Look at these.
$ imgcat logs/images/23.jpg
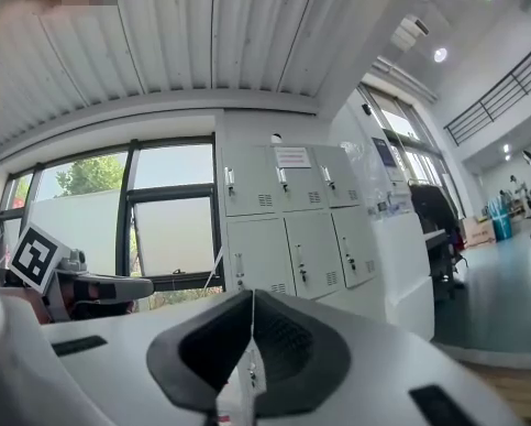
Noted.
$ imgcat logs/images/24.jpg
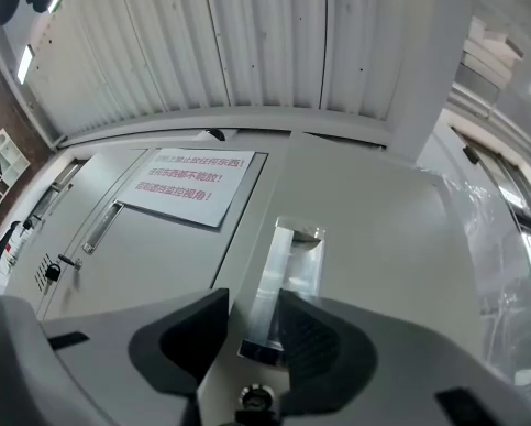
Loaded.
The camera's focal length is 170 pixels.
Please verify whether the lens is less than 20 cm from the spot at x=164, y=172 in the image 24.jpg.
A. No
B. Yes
A
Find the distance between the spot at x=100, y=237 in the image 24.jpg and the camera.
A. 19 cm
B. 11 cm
A
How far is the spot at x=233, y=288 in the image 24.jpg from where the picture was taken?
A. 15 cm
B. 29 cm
A
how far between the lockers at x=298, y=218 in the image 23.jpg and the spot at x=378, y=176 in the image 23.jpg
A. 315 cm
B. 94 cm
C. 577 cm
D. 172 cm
B
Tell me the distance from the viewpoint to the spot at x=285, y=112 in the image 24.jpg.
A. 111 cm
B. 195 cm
A
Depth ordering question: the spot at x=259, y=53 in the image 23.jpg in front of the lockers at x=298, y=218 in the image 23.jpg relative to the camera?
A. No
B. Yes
A
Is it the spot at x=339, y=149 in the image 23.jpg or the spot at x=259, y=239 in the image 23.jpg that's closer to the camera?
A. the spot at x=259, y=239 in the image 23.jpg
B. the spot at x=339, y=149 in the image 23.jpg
A
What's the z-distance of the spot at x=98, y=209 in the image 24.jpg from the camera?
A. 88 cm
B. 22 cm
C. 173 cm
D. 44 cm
B
